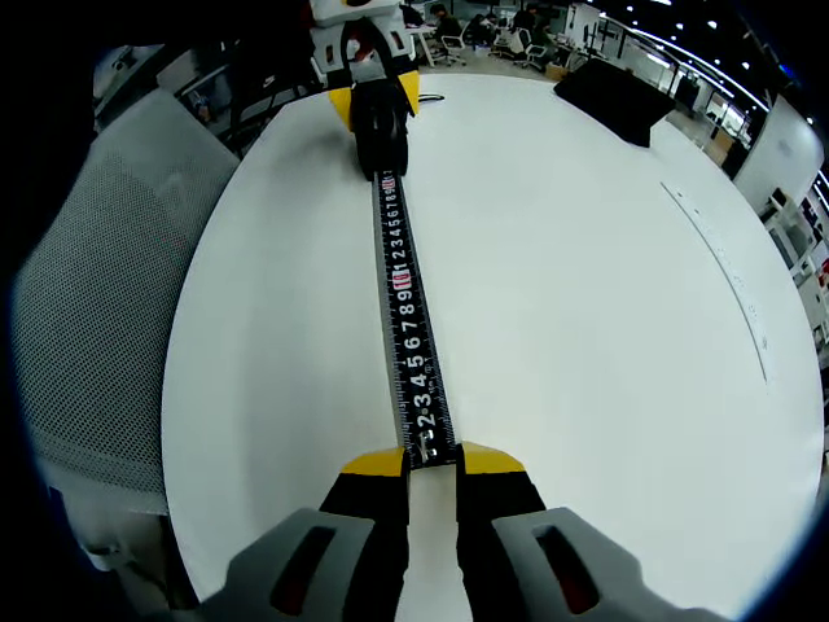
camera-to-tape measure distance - 12.7 centimetres
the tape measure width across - 2.4 centimetres
